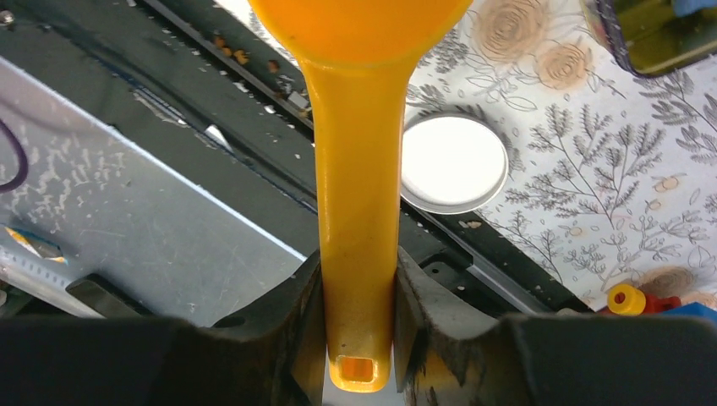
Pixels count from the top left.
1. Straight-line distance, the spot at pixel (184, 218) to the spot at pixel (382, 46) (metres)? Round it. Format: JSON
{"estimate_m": 0.36}
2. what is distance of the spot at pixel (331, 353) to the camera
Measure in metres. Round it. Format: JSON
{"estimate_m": 0.12}
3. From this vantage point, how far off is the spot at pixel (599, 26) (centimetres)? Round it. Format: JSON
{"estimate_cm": 20}
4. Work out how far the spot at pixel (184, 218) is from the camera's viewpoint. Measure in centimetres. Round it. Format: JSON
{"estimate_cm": 38}
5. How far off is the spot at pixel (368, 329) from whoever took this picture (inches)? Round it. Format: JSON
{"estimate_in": 4}
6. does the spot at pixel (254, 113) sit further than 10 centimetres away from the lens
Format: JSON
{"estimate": true}
